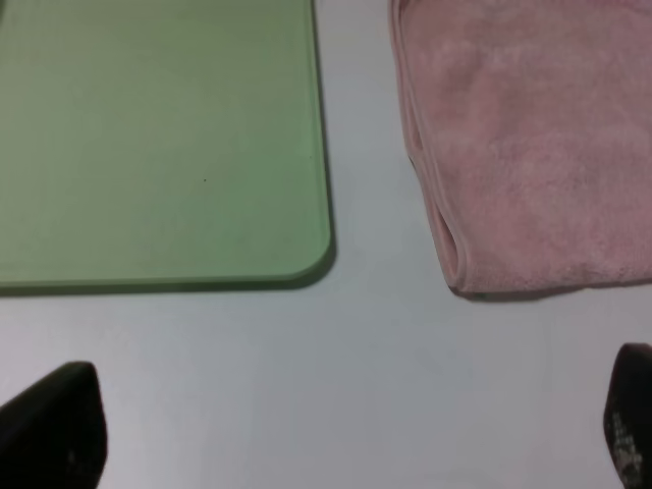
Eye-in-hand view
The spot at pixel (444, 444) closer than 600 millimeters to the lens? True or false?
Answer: true
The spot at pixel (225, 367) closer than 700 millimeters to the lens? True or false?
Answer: true
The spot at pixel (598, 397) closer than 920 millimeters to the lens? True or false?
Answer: true
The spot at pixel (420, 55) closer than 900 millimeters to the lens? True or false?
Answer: true
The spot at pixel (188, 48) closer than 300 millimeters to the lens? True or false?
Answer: false
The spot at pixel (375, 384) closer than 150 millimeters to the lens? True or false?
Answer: false
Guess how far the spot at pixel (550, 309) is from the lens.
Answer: approx. 401 millimeters
